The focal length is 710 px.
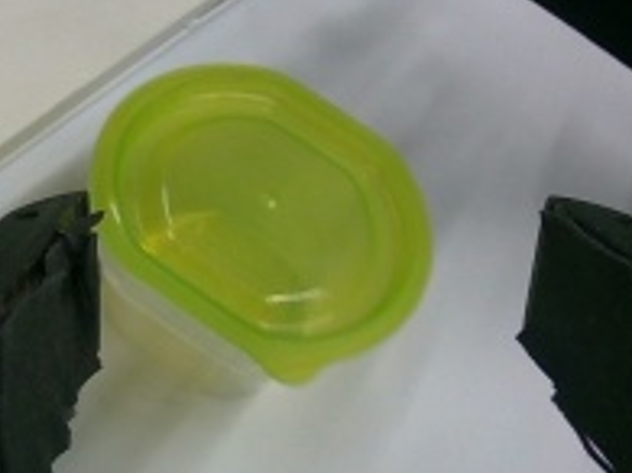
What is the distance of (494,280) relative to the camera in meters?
0.32

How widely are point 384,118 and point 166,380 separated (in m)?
0.18

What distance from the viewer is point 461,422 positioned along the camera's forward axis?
0.872 ft

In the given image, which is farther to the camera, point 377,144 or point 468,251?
point 468,251

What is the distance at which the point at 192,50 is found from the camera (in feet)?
1.06

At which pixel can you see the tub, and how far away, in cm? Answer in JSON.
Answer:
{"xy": [260, 212], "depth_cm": 20.9}

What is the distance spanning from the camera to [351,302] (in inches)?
7.89

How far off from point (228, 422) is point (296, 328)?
0.195ft

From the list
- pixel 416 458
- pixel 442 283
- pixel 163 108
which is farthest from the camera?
pixel 442 283

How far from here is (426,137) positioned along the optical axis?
1.170ft

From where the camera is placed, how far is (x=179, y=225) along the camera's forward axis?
0.629 feet

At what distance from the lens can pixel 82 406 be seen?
0.21 metres

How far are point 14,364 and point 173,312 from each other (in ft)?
0.37

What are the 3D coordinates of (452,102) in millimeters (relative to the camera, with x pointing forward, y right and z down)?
(385, 72, -72)

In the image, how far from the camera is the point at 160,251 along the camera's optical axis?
0.18 m

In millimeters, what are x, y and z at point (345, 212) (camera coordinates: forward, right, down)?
(222, 9, -8)

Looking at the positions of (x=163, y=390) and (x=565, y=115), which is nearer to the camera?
(x=163, y=390)

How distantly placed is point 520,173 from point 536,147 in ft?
0.10
